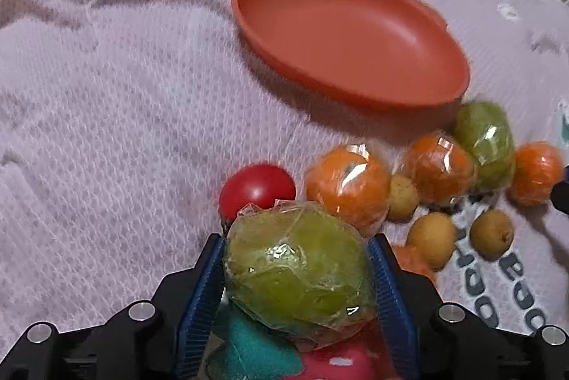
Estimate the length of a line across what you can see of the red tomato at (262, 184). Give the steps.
True size ≈ 3.2 cm
Edge pixels: (218, 203), (290, 174)
Size in the image = √((290 − 218)² + (203 − 174)²) = 78 px
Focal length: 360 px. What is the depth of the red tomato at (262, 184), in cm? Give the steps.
Distance = focal length × true size / size in the image = 360 × 3.2 / 78 = 14.8 cm
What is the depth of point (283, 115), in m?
0.180
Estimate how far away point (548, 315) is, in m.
0.154
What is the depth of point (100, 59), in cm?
17.0
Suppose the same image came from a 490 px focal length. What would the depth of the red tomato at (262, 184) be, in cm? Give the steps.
Distance = focal length × true size / size in the image = 490 × 3.2 / 78 = 20.1 cm
